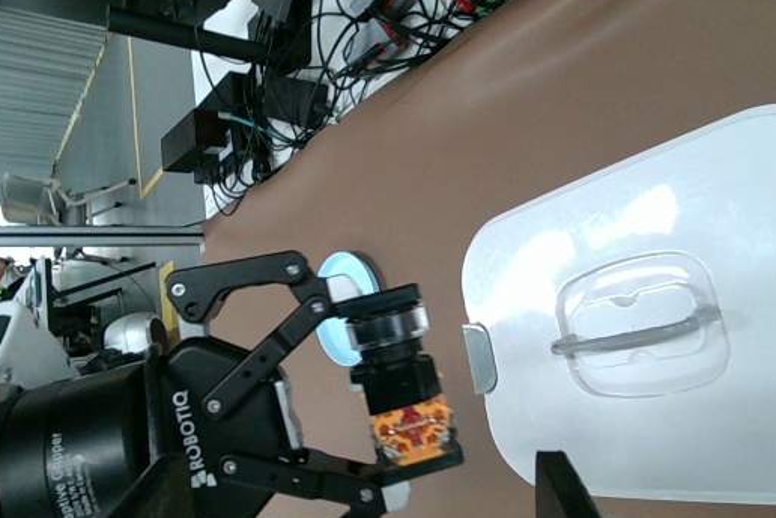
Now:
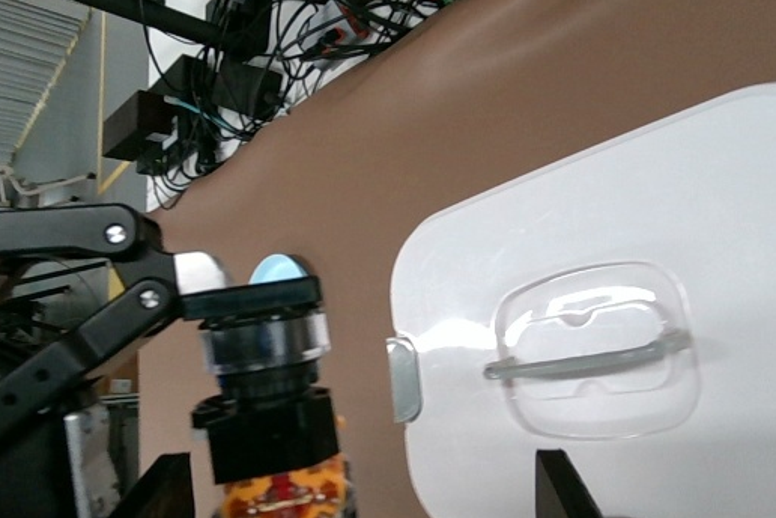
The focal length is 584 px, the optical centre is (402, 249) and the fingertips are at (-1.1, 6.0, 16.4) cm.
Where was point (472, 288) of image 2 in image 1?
[534, 279]
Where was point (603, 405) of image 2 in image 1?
[652, 369]
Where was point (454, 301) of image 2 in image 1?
[519, 291]
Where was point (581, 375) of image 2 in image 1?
[631, 346]
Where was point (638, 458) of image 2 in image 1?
[682, 409]
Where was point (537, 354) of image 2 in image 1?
[594, 331]
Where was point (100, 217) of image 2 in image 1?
[283, 260]
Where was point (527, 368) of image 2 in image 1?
[586, 344]
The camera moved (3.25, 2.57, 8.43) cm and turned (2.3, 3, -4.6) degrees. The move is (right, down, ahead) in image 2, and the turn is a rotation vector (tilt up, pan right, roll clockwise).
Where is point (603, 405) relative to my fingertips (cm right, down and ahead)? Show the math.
Match in image 1: (652, 369)
Lens distortion: small
Without the rotation = (652, 369) rotated by (-2.3, -3, 4.6) degrees = (608, 409)
Disparity in x = 608 - 603 = 5 px, too small to triangulate
Depth: about 33.3 cm
Right of the camera: about 11.6 cm
Down from the camera: about 9.0 cm
Offset = (right, down, depth) - fingertips = (11.6, 9.0, 33.3) - (-1.1, 6.0, 16.4) = (12.7, 3.0, 16.9) cm
If I closed now, would that point be between the fingertips? no
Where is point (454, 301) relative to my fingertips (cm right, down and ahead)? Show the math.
Match in image 1: (519, 291)
Lens distortion: small
Without the rotation = (519, 291) rotated by (-2.3, -3, 4.6) degrees = (483, 322)
Disparity in x = 483 - 454 = 29 px
Pixels from centre = 483 - 402 = 81 px
Depth = (focal length * move right - pixels from centre * move ahead) / disparity = (584 * 3.25 - 81 * 8.43) / 29 = (1898 - 682.83) / 29 = 1215.17 / 29 = 41.9 cm
Right of the camera = (x - centre x) * depth / focal length = (454 - 402) * 41.9 / 584 = 3.7 cm
Down from the camera = (y - centre y) * depth / focal length = (301 - 249) * 41.9 / 584 = 3.7 cm
Offset = (right, down, depth) - fingertips = (3.7, 3.7, 41.9) - (-1.1, 6.0, 16.4) = (4.8, -2.3, 25.5) cm
If I closed now, would that point be between the fingertips? no
